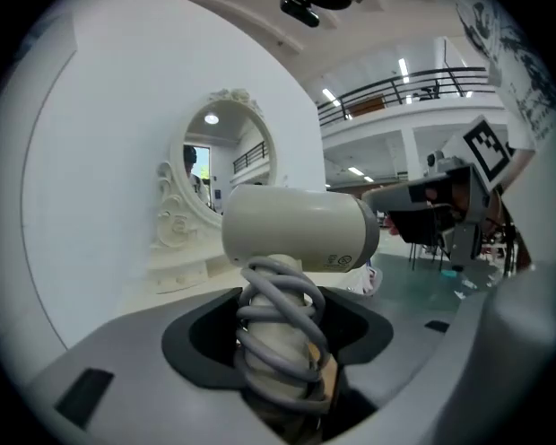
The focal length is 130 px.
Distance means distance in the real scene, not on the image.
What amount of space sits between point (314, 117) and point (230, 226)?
1516mm

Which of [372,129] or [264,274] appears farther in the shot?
[372,129]

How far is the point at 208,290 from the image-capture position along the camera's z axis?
1.160 ft

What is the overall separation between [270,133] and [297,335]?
83.7cm

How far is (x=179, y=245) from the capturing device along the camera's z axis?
429 millimetres

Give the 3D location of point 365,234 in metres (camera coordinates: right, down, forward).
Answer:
(0.061, 0.009, 0.085)

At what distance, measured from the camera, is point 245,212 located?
8.6 centimetres

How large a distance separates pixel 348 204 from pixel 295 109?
1.196 metres

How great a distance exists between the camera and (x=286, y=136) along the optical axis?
79.5 cm

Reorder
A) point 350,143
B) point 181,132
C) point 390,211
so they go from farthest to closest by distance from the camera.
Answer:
point 350,143
point 181,132
point 390,211

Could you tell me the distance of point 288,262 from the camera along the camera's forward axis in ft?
0.275

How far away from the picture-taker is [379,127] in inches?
77.74

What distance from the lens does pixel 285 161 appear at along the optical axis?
2.553 feet

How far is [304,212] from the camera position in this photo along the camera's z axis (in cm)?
8.7

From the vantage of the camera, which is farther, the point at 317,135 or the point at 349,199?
the point at 317,135

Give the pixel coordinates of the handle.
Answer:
(278,353)

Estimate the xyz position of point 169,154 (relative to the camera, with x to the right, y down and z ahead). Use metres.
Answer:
(-0.395, -0.245, 0.384)

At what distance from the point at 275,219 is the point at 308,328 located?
6.6 cm
